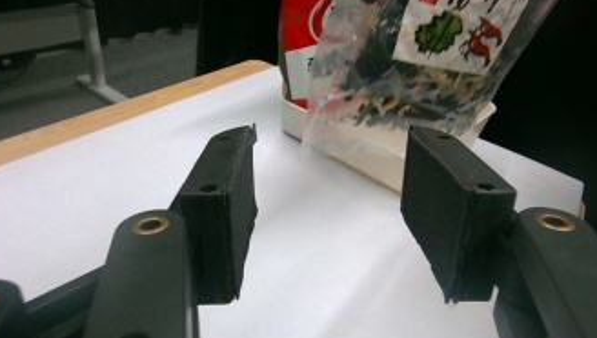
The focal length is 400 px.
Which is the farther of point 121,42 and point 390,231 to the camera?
point 121,42

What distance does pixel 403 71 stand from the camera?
257 mm

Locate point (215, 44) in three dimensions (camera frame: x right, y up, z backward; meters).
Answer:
(-0.334, 0.503, -1.610)

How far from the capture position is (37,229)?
0.334 metres

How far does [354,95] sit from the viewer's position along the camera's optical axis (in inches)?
10.10

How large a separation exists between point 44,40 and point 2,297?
1915 millimetres

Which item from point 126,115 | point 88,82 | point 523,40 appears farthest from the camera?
point 88,82

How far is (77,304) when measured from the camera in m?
0.069

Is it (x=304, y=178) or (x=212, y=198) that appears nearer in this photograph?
(x=212, y=198)

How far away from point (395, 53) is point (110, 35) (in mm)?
2390

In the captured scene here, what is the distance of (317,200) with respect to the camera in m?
0.420

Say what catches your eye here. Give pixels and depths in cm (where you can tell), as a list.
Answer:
- bag (428, 40): 25.2 cm
- tray (375, 153)

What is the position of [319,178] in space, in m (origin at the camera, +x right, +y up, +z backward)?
(0.024, -0.012, -0.453)

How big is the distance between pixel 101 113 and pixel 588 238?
0.559 meters

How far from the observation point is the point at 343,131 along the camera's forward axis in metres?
0.270

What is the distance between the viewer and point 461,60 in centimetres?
26.7

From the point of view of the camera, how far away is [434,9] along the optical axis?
0.242 meters

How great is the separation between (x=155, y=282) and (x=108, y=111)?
1.754ft
